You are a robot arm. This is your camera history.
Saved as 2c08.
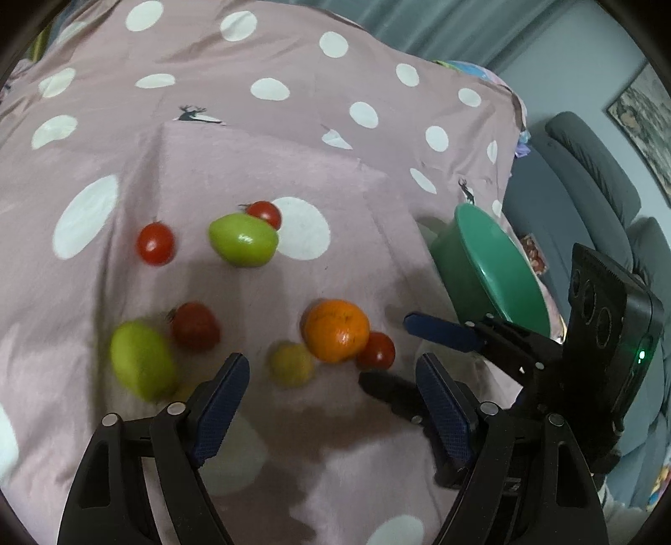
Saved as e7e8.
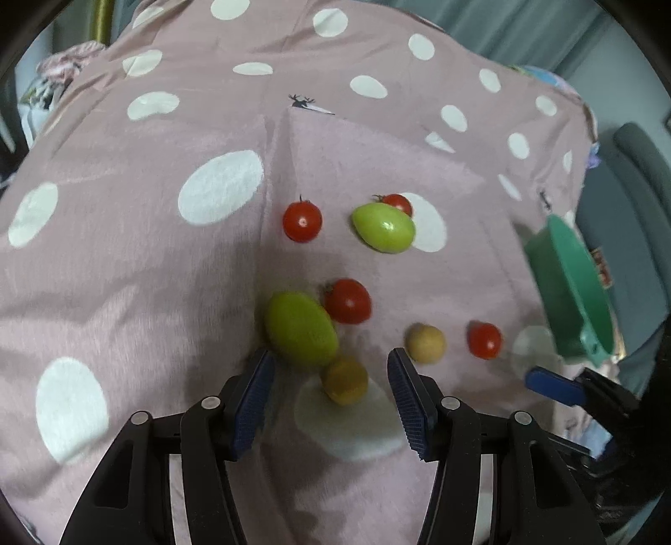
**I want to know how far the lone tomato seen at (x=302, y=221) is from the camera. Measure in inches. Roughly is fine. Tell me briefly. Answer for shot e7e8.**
7 inches from the camera.

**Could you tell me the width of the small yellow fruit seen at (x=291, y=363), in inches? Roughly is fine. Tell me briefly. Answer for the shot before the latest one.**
Probably around 1 inch.

